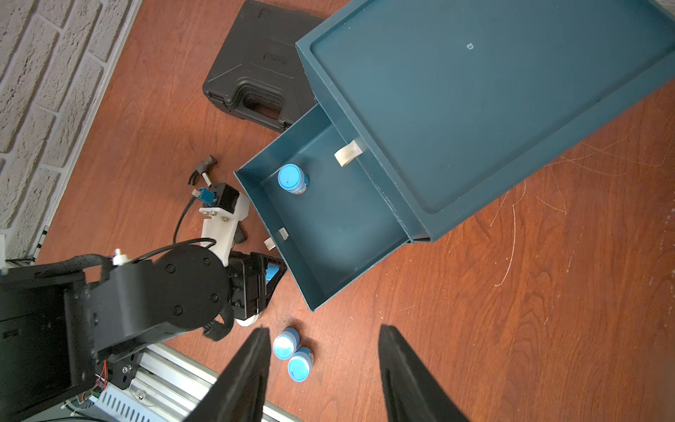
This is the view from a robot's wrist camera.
Please report the distance between the lens and the open teal drawer seen at (347,226). Give it in m. No need to be exact. Digits only.

0.34

Should the end effector go left or right so it's aligned with the open teal drawer seen at (347,226)?

right

